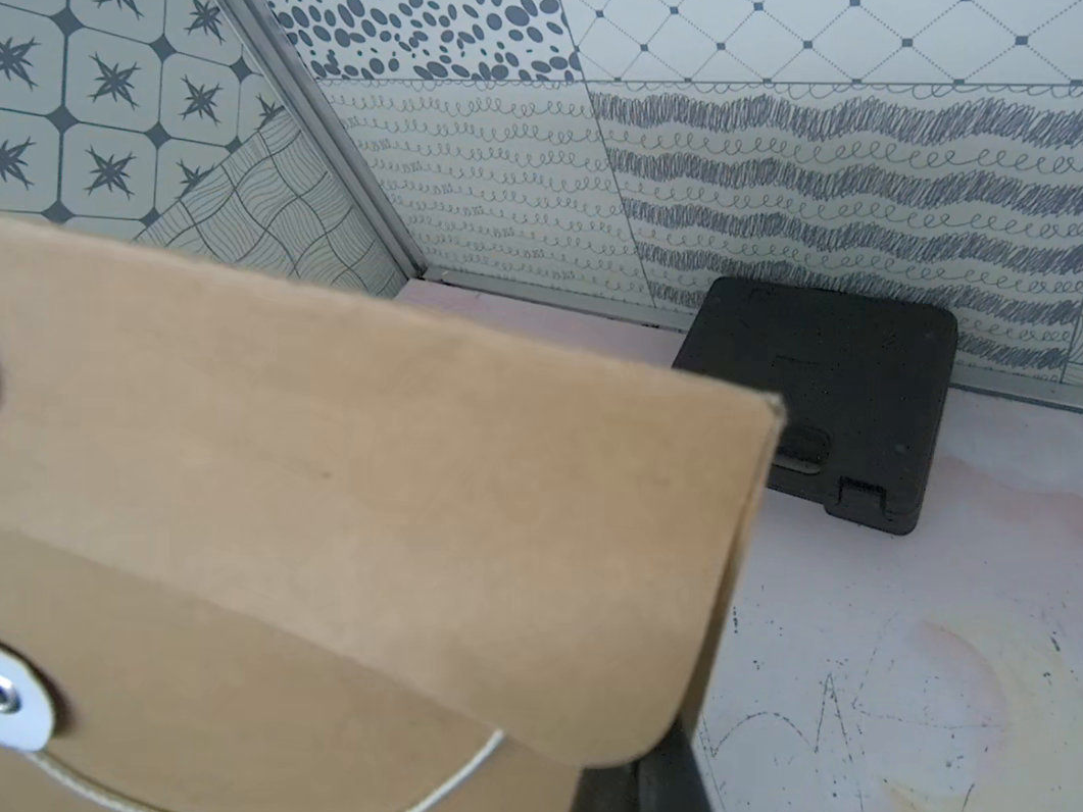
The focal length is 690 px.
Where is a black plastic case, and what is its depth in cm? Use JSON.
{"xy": [857, 359], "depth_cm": 59.0}
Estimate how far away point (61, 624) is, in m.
0.112
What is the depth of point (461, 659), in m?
0.084
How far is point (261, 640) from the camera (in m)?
0.100
